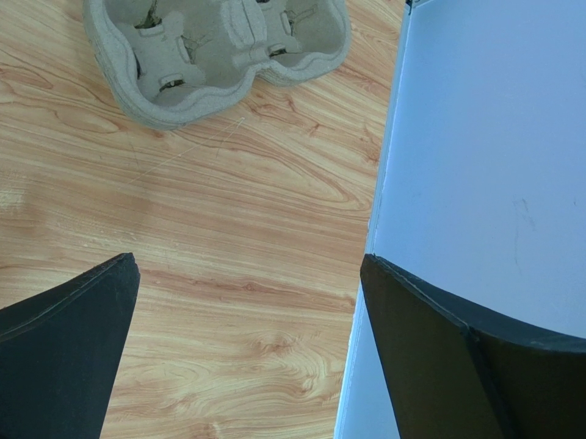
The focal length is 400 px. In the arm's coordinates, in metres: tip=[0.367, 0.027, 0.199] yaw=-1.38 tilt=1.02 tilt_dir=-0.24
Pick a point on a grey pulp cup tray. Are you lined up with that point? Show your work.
Grey pulp cup tray: pixel (219, 46)
Where the gripper would land if lowered straight down: (120, 243)
Error right in the image ~ 0.057 m
Error up in the image ~ 0.144 m
Image right, in the arm's axes = (cos(yaw), sin(yaw)) = (cos(-1.38), sin(-1.38)) = (0.190, -0.982)
Image up, in the arm's axes = (-sin(yaw), cos(yaw)) = (0.982, 0.190)
Move = error right * image right + error up * image up = 0.057 * (0.190, -0.982) + 0.144 * (0.982, 0.190) = (0.152, -0.029) m
New position = tip + move = (0.367, 0.027) + (0.152, -0.029) = (0.519, -0.002) m
Distance to move = sqrt(0.152**2 + (-0.029)**2) = 0.155 m
Lined up (within 0.02 m)? 0.155 >= 0.02, so no
